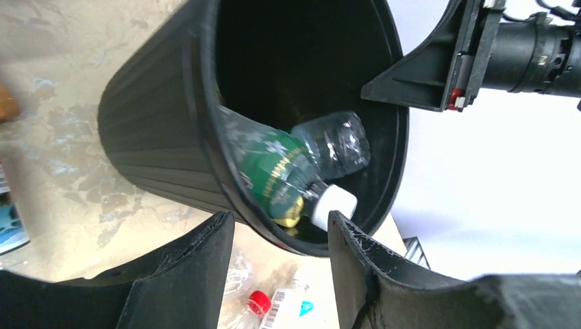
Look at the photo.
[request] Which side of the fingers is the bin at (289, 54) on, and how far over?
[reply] right 2mm
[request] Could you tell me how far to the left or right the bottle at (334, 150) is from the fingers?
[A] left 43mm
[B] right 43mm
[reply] [B] right 43mm
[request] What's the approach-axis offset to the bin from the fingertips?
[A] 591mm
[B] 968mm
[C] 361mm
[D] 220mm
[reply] [D] 220mm
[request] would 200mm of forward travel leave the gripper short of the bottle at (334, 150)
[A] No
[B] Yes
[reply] [A] No
